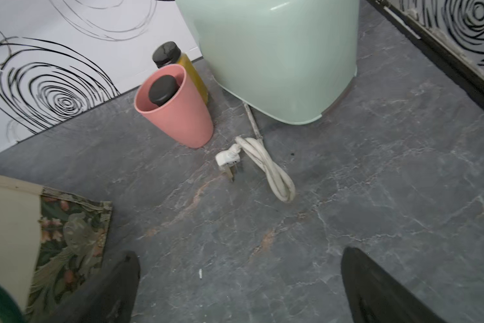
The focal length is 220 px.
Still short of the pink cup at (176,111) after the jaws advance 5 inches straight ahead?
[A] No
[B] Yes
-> B
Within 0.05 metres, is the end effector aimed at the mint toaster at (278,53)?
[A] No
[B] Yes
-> A
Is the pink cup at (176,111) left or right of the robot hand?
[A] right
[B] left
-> B
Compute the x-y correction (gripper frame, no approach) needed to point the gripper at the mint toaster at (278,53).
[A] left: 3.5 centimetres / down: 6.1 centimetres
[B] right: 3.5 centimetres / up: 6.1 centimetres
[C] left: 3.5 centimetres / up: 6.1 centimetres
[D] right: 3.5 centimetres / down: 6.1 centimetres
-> B
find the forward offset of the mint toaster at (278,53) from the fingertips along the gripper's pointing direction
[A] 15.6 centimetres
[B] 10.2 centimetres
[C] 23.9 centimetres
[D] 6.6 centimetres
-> A
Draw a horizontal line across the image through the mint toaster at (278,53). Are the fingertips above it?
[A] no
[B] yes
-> A
